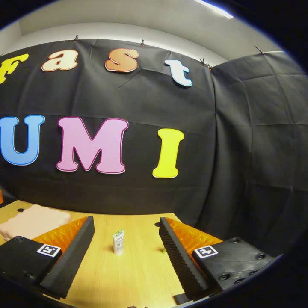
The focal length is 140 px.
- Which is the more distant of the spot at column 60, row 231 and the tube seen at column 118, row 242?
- the tube seen at column 118, row 242
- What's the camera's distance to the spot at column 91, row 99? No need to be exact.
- 61 centimeters
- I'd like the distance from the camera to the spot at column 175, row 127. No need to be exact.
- 78 centimeters
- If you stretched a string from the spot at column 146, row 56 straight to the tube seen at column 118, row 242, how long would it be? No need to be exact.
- 119 centimeters
